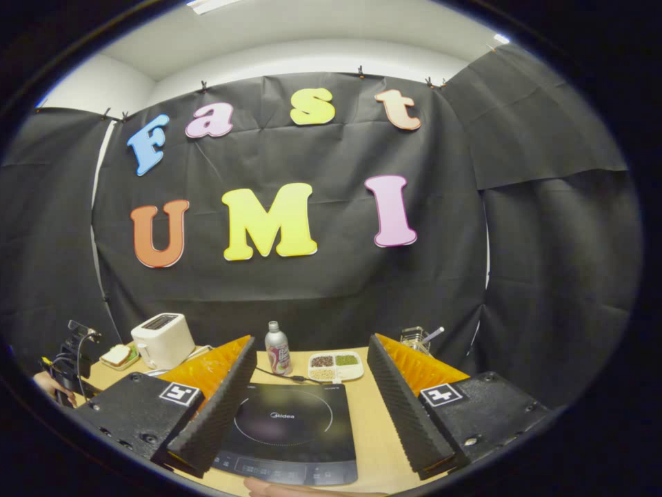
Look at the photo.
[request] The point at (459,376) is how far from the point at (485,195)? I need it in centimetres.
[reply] 96.3 cm
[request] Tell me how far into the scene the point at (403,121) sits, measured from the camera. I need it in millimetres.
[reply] 807 mm
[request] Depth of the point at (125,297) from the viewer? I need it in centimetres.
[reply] 63.6 cm
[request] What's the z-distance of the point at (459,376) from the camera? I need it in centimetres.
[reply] 7.9 cm
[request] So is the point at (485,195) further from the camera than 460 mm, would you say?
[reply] Yes
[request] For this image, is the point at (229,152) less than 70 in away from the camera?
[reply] Yes
